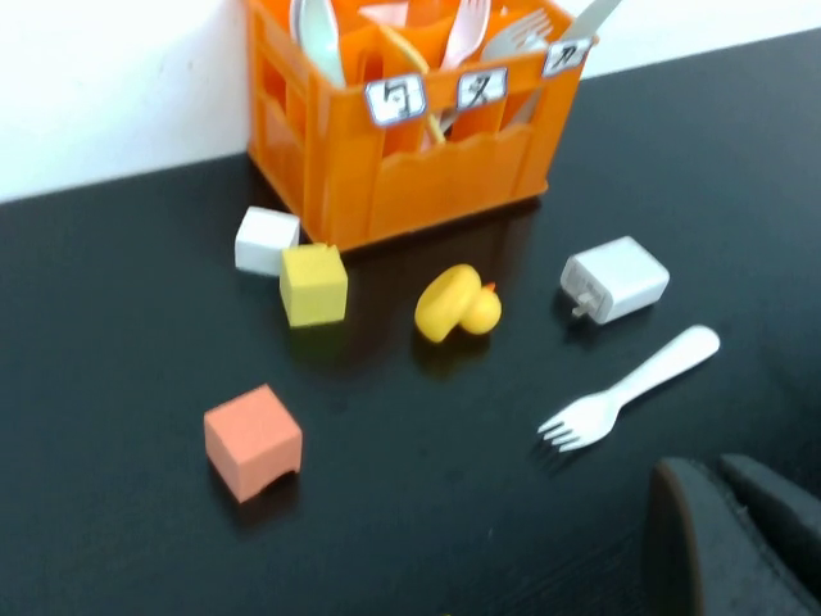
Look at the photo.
How much jaw opening does the orange cube at x=252, y=435 require? 4.9 cm
How wide must the gripper open to fit around the white charger at x=613, y=279? 6.2 cm
